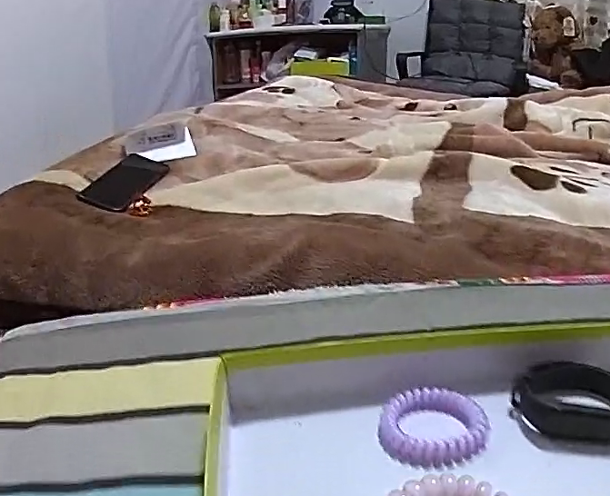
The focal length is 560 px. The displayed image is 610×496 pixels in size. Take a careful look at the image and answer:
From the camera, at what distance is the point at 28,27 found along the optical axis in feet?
4.95

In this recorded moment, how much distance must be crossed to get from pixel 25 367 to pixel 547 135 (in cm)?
104.0

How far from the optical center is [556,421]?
243 mm

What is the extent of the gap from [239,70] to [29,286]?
2.15m

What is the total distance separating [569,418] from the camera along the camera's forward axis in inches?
9.47

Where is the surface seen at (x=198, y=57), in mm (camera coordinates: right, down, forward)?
(-491, -888, 2435)

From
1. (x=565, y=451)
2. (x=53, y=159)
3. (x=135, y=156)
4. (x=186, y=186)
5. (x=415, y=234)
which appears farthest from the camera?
(x=53, y=159)

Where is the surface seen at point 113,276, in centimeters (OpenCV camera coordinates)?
(-21.8, 2.4, 61.4)

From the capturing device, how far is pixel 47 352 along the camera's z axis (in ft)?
1.15

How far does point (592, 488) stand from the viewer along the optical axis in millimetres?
214

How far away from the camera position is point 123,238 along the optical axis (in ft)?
2.21

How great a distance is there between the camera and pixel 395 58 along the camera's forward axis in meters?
2.57

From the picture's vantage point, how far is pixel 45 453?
26.1 cm

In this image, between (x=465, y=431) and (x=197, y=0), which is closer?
(x=465, y=431)

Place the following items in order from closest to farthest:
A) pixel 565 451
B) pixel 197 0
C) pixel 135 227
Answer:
pixel 565 451
pixel 135 227
pixel 197 0

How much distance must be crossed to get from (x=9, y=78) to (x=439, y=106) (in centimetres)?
122.7

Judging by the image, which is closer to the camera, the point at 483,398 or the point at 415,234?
the point at 483,398

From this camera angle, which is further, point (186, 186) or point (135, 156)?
point (135, 156)

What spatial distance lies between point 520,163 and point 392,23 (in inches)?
75.82

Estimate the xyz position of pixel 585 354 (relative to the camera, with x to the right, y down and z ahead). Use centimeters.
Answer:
(16.1, 5.5, 28.8)

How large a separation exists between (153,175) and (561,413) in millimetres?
749

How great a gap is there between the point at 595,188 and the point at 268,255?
530mm

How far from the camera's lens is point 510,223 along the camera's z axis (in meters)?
0.67
